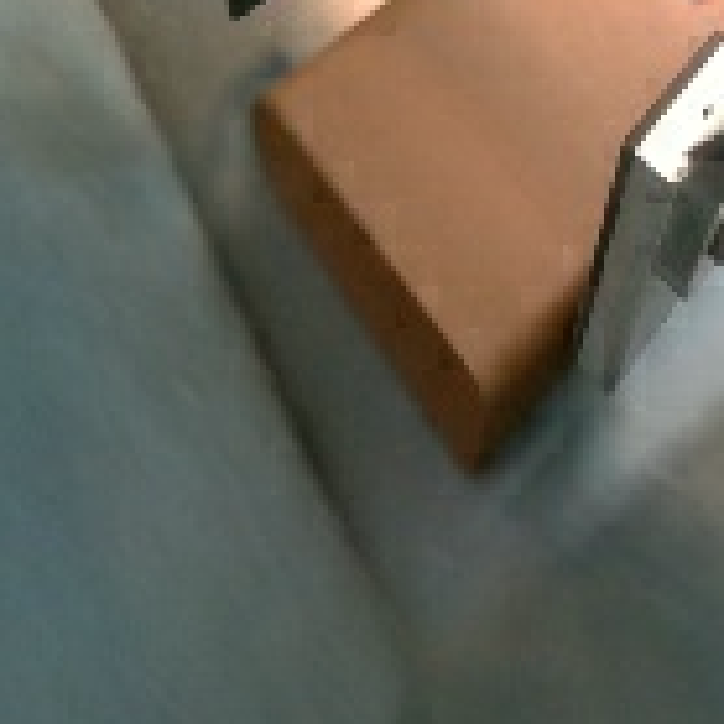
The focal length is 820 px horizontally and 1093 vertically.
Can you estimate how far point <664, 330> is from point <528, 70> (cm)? About 4.5 centimetres
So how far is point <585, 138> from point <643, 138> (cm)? About 4.5 centimetres
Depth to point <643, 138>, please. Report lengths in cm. About 10.3 centimetres
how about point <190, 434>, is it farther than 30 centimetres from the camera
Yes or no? No
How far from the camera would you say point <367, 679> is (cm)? About 11.4 centimetres
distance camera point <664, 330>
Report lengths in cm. About 15.3 centimetres
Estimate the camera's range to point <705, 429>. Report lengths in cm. About 13.3 centimetres
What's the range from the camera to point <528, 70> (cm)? About 15.2 centimetres
